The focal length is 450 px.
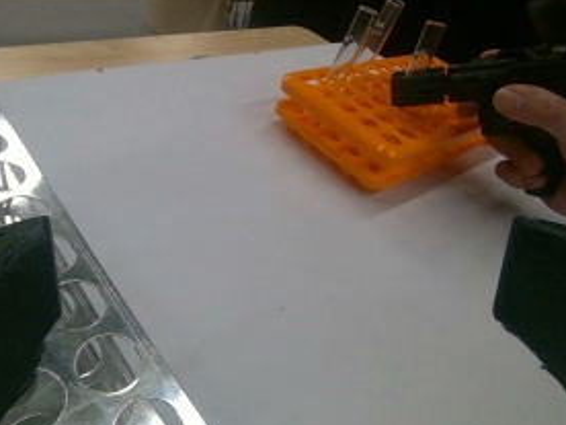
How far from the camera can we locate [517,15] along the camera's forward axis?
0.991 metres

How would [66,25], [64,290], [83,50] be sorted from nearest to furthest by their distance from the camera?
[64,290], [83,50], [66,25]

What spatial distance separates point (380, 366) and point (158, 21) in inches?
82.33

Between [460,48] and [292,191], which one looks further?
[460,48]

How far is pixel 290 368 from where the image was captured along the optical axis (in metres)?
0.226

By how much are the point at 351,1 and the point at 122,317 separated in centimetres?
132.8

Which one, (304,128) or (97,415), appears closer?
(97,415)

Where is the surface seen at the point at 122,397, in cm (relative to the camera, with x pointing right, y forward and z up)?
(-4.5, 11.9, -5.2)

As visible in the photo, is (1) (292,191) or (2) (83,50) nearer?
(1) (292,191)

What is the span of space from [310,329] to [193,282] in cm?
7.0

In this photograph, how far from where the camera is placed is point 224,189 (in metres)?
0.316

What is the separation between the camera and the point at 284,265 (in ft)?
0.913

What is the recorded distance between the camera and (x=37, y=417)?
0.352 feet

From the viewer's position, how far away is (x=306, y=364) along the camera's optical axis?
0.231 m

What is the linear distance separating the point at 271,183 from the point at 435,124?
6.07 inches

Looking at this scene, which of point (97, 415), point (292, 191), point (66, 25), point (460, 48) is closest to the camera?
point (97, 415)

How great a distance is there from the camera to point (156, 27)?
6.648 ft

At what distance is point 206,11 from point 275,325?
179.0cm

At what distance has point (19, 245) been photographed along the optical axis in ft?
0.234

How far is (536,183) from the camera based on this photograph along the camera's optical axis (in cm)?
36.9

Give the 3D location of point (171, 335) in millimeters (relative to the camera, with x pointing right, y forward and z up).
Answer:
(-56, 217, -62)

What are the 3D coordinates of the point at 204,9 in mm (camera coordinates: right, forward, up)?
(-321, 1777, 818)

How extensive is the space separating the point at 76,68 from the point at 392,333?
1.220 ft
